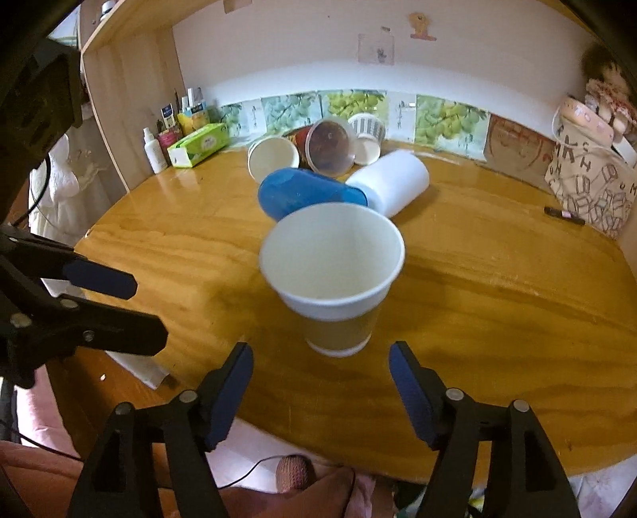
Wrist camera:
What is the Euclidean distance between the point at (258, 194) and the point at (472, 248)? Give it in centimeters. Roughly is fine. 23
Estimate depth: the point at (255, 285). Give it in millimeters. 214
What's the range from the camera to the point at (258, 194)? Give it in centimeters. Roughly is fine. 24
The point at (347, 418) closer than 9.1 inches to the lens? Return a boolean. true
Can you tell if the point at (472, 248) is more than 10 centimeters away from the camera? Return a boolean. true
